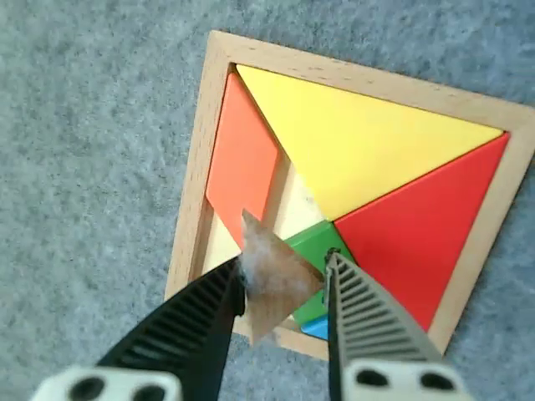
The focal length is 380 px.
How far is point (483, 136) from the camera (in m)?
0.128
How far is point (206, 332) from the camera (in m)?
0.091
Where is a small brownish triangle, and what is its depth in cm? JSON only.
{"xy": [272, 292], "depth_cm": 11.6}
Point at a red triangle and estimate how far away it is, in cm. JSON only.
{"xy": [418, 235], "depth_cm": 14.0}
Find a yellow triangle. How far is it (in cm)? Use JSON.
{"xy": [351, 142], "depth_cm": 13.5}
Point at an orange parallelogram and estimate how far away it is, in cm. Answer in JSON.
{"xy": [243, 159], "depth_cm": 14.3}
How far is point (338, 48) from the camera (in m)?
0.136
